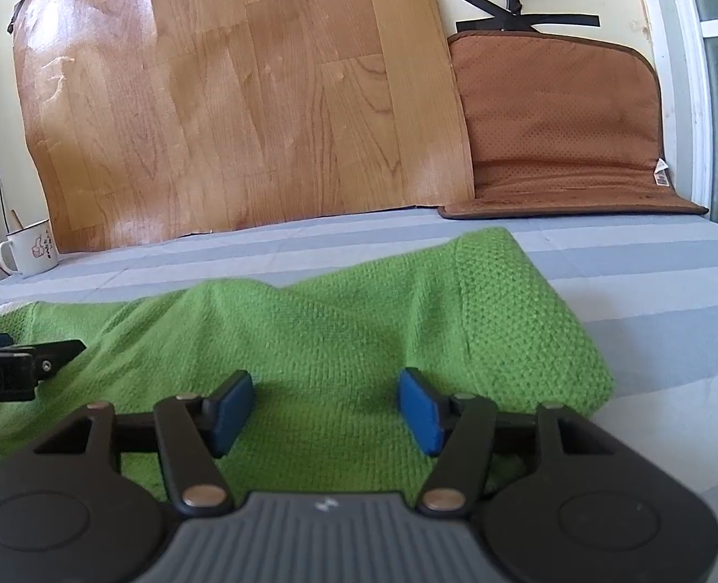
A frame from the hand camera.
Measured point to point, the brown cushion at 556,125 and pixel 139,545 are 22.6 inches apart.
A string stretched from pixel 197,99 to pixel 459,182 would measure 15.2 inches.
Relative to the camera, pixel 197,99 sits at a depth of 20.1 inches.
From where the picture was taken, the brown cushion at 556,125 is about 18.3 inches away.
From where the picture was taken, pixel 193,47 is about 18.6 inches away.
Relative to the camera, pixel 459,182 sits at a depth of 19.7 inches.
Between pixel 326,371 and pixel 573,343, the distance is 3.4 inches.
